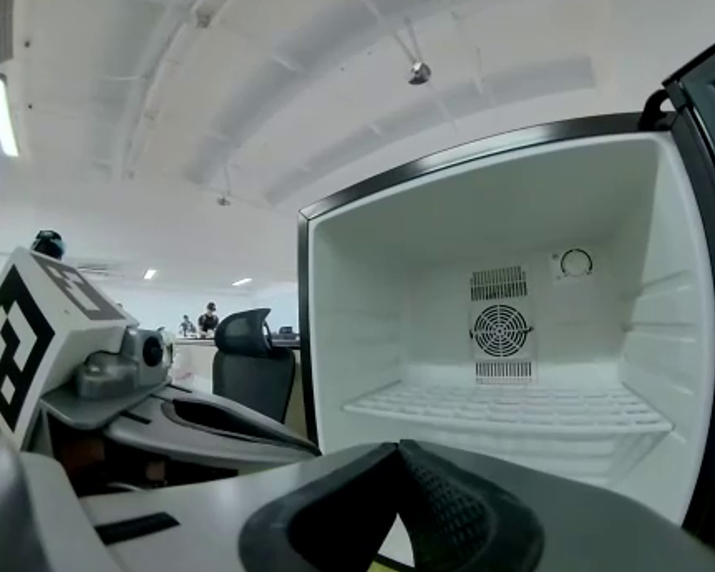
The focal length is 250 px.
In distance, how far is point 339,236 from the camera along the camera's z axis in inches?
12.96

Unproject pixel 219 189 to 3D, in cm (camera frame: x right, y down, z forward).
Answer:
(-228.4, -160.1, 392.6)

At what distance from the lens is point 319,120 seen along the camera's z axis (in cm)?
285.4

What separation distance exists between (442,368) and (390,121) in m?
3.222

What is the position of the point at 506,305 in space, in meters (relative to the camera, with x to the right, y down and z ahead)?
(0.226, 0.027, 0.337)

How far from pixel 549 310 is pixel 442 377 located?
20.7 cm

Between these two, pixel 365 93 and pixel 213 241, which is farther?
pixel 213 241

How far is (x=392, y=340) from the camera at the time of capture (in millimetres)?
412

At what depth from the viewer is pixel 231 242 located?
4.066m

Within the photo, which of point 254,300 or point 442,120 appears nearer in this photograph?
point 442,120

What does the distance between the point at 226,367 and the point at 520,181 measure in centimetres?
118.7

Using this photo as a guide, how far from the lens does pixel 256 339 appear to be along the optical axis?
0.866 metres

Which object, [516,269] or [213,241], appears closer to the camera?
[516,269]

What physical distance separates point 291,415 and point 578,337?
81.7 cm

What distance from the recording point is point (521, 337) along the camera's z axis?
316 millimetres

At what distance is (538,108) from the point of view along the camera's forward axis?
209.5cm

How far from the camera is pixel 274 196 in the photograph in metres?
4.001

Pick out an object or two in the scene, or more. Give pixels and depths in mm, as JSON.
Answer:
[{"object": "shelf", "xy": [513, 408], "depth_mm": 223}]
